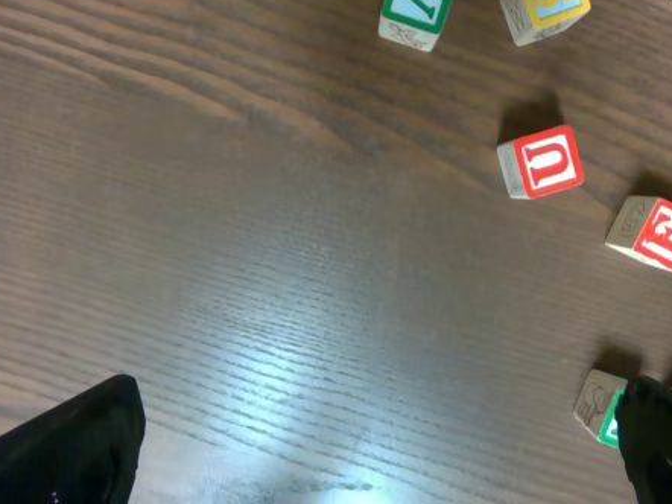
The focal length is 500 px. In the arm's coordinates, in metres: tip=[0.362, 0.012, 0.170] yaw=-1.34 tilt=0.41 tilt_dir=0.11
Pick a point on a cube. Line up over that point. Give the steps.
Cube: pixel (414, 14)
Where the gripper would land: (357, 274)
Offset right in the picture ~ 0.025 m
Offset up in the picture ~ 0.129 m
Picture right, in the arm's axes = (cos(yaw), sin(yaw)) = (cos(-1.34), sin(-1.34)) = (0.229, -0.973)
Picture up, in the arm's axes = (-sin(yaw), cos(yaw)) = (0.973, 0.229)
Move = offset right * picture right + offset up * picture up = 0.025 * (0.229, -0.973) + 0.129 * (0.973, 0.229) = (0.131, 0.005) m
Goal = tip + move = (0.362, 0.012) + (0.131, 0.005) = (0.493, 0.017) m
Distance to move = sqrt(0.131**2 + 0.005**2) = 0.131 m
Lined up before moving (within 0.02 m)? 0.131 >= 0.02, so no
